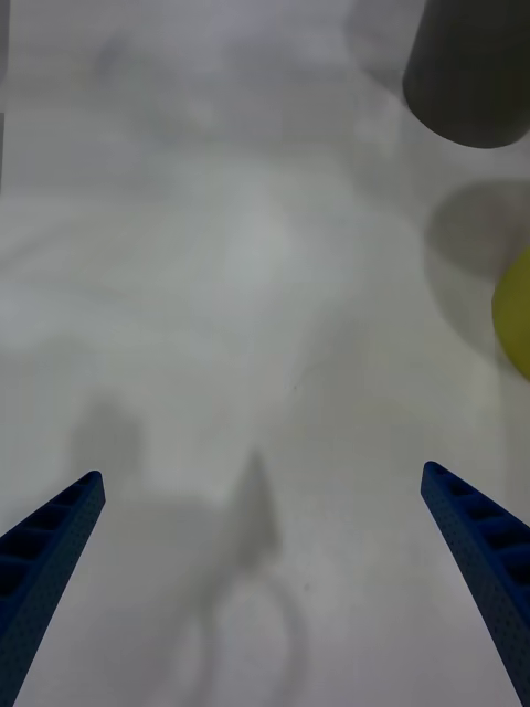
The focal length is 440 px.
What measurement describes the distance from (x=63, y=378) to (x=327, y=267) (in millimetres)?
241

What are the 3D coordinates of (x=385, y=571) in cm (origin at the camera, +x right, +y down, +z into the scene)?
(8.9, 15.3, 30.7)

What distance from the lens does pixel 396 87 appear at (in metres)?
0.511

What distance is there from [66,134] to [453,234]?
1.301 feet

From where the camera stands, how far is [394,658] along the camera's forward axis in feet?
0.943

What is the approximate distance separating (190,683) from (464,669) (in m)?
0.185

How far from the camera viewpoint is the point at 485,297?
41.0 cm

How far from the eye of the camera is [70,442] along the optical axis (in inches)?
12.27

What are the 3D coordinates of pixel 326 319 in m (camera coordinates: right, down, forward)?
(0.056, -0.032, 0.374)

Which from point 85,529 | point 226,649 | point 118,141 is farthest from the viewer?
point 118,141

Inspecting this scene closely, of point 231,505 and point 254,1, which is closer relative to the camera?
point 231,505

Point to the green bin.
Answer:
(517,316)

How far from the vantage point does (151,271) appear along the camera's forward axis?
1.218ft

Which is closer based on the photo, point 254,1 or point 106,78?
point 106,78

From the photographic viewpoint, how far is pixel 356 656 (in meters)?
0.285

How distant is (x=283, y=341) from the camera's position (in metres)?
0.361

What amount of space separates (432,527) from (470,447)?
7.4 cm

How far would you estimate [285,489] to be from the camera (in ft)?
1.038
